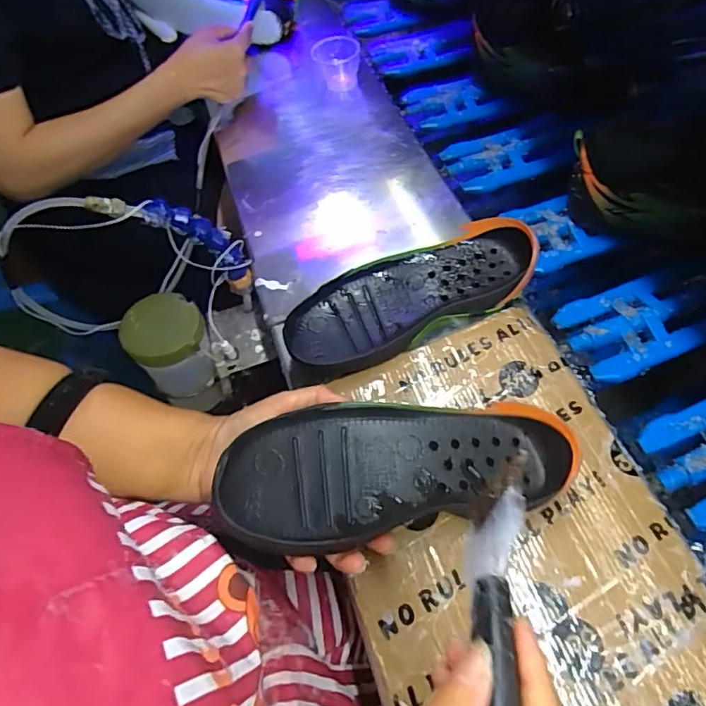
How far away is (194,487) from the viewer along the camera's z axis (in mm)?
380

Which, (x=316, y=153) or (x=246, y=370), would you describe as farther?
(x=316, y=153)

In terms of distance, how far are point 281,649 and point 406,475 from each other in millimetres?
137

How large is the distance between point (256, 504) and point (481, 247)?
310 millimetres

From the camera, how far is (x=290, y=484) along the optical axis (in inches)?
14.11

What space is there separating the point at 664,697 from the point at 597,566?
3.06 inches

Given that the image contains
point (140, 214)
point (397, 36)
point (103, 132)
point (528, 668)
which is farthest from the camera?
point (397, 36)

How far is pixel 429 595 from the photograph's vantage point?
386mm

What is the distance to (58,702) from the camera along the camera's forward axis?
0.19m

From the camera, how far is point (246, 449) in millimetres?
353

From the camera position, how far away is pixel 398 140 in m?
0.63

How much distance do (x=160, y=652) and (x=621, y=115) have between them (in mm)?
746

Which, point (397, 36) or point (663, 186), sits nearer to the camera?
point (663, 186)

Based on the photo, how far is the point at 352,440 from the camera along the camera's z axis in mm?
385

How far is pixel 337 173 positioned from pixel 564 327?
12.63 inches

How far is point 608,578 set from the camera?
36.9 cm

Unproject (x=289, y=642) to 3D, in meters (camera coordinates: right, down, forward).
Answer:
(-0.039, 0.191, 0.384)

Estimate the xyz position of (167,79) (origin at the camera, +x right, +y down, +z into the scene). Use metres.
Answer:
(-0.219, -0.328, 0.617)

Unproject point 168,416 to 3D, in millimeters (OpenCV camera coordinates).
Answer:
(-127, 41, 394)

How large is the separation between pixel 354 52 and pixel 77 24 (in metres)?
0.33

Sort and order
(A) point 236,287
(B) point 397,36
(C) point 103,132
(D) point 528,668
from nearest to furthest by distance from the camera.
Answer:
(D) point 528,668
(A) point 236,287
(C) point 103,132
(B) point 397,36

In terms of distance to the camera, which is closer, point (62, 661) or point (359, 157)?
point (62, 661)

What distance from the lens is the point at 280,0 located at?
72.8 centimetres
